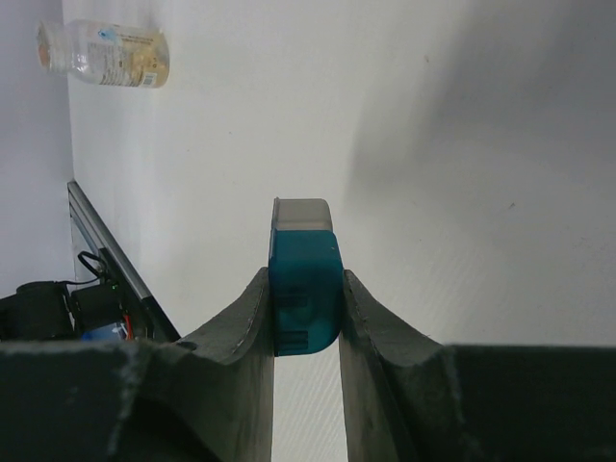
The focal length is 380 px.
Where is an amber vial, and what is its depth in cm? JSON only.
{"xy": [101, 53], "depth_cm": 31.2}
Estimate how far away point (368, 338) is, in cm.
8.0
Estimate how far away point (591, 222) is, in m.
0.134
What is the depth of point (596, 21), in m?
0.124
